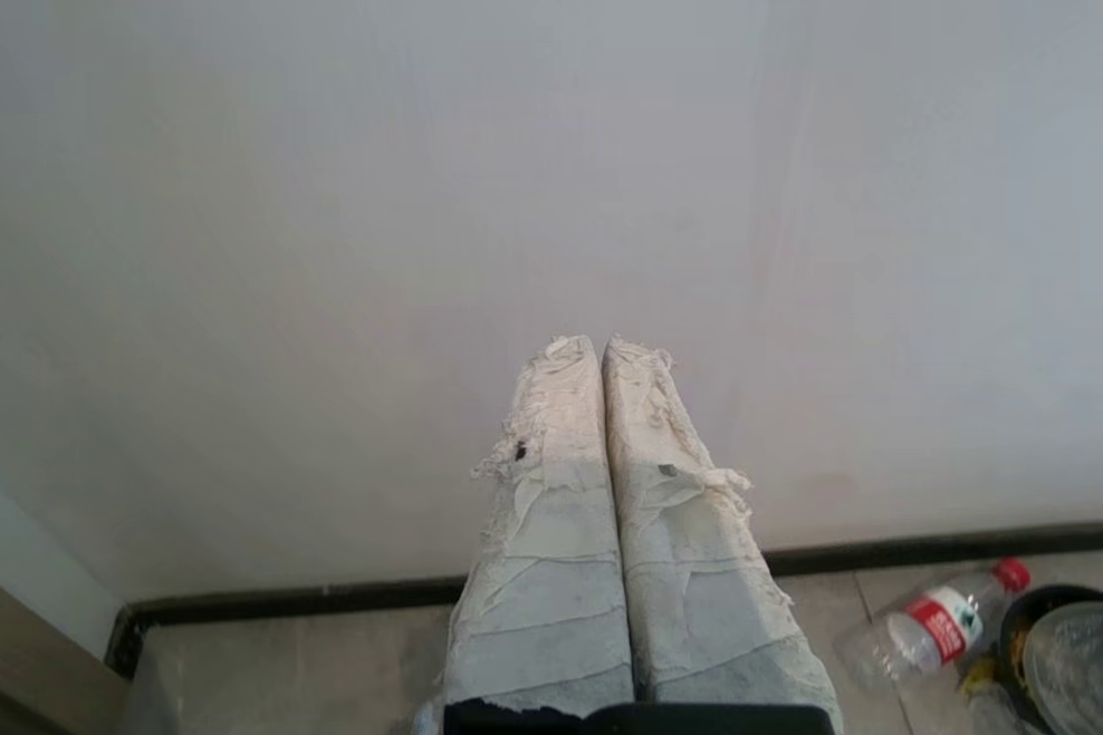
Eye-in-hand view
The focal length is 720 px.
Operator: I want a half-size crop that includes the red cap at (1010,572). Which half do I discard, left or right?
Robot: left
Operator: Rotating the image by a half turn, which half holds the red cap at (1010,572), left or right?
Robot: left
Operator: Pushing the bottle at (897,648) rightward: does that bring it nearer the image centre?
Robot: no
